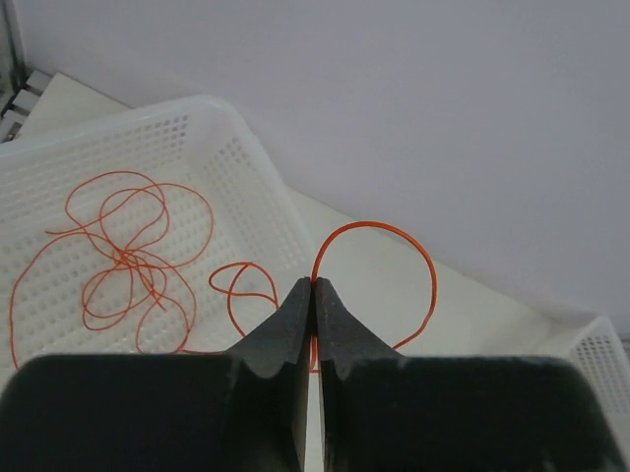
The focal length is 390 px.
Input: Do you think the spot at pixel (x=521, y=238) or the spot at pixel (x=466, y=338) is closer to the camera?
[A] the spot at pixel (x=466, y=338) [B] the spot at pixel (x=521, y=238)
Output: B
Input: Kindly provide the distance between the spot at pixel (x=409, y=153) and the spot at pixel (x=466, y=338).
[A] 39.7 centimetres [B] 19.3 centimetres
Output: A
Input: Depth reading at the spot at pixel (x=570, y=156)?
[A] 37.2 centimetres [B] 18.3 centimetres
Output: A
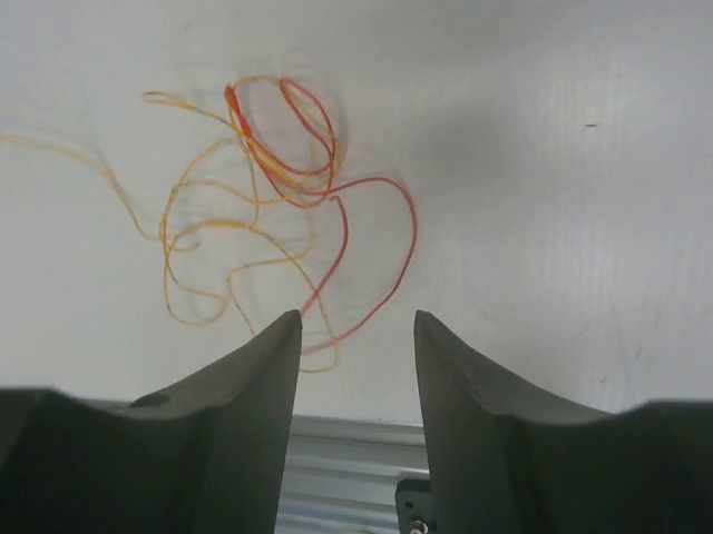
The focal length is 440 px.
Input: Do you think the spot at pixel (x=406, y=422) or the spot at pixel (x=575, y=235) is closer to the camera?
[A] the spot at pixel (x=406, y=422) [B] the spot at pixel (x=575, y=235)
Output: B
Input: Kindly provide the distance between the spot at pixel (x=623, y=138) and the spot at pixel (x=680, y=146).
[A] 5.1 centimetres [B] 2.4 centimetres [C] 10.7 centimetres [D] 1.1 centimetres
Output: B
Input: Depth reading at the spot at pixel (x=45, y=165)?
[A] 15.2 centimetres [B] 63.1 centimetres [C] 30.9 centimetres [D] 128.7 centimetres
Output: C
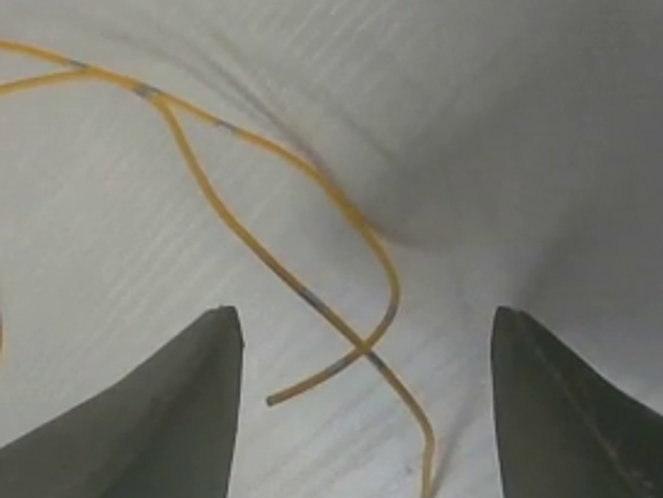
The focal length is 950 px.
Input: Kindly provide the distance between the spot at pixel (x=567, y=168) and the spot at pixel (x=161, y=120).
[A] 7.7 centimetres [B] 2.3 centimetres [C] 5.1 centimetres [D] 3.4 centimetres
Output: A
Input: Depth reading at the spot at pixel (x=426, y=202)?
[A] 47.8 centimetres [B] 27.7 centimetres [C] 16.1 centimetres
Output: C
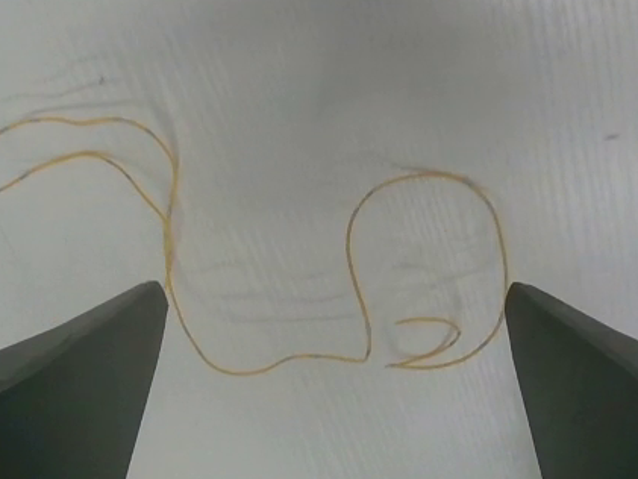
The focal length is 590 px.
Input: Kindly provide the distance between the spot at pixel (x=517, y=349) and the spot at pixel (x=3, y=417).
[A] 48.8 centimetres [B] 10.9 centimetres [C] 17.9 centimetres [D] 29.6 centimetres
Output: B
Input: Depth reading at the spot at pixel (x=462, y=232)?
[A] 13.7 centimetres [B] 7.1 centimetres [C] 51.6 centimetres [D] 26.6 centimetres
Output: D
